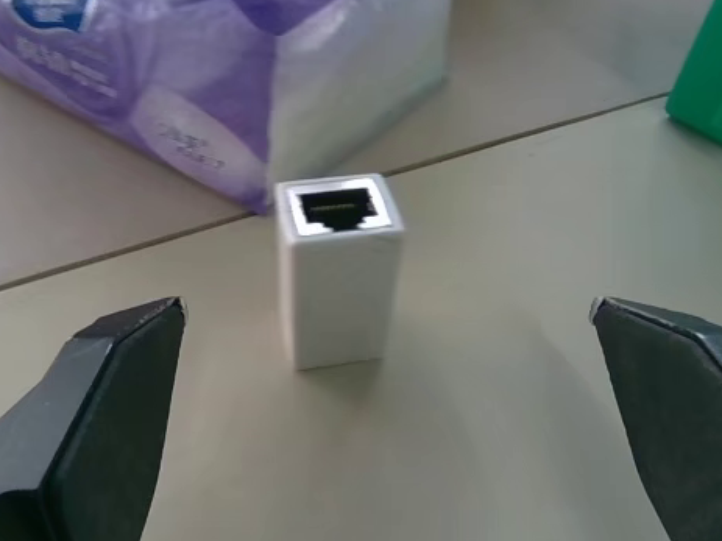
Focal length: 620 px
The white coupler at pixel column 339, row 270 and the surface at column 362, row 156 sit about 6.9 cm from each other.
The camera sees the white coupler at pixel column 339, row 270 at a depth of 11.1 cm.
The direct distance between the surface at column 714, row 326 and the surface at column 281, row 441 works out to 7.2 cm.
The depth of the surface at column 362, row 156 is 17.2 cm.
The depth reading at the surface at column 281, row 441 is 11.1 cm.
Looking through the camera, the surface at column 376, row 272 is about 11.4 cm away.
